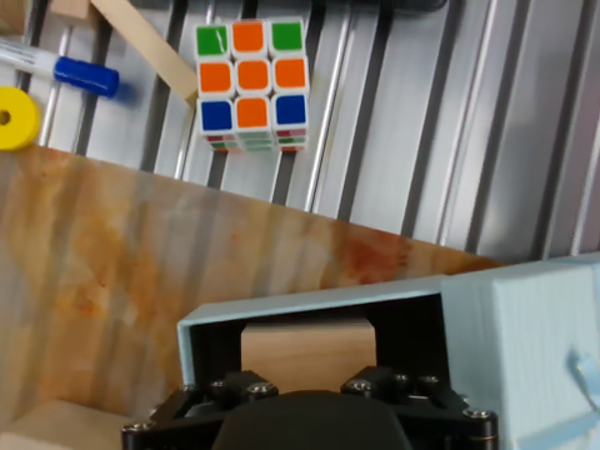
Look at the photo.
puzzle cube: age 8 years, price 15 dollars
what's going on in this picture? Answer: a black gripper is over an open light blue box with a wooden block in it, and a puzzle cube, a marker and some other bits sit on a ridged metal surface nearby.
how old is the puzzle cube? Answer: the puzzle cube is 8 years old.
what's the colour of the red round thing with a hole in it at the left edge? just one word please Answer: yellow
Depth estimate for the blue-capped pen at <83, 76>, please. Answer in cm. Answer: 31.8
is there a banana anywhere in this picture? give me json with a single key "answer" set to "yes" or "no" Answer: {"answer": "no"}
